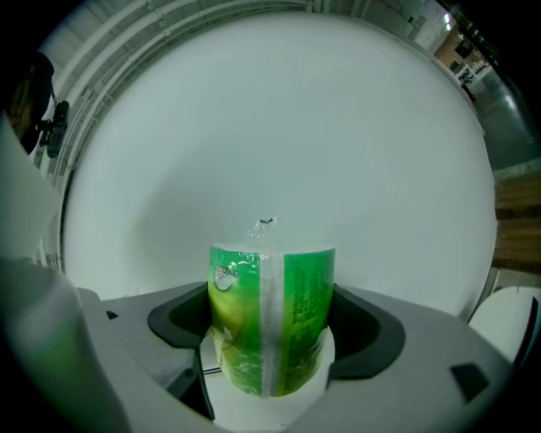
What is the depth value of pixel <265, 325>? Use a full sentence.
The distance between the lens and pixel <265, 325> is 66 millimeters.

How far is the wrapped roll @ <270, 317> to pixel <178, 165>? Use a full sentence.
The vector from the wrapped roll @ <270, 317> to pixel <178, 165> has a length of 244 millimeters.

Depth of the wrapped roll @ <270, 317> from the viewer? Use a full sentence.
The wrapped roll @ <270, 317> has a depth from the camera of 66 millimeters.

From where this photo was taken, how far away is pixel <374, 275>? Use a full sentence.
Measured from the camera, pixel <374, 275> is 152 millimeters away.

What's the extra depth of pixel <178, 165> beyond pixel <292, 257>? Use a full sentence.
Subtracting the depth of pixel <292, 257> from that of pixel <178, 165> gives 111 millimeters.

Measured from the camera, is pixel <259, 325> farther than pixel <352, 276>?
no

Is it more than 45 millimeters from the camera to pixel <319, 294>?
yes

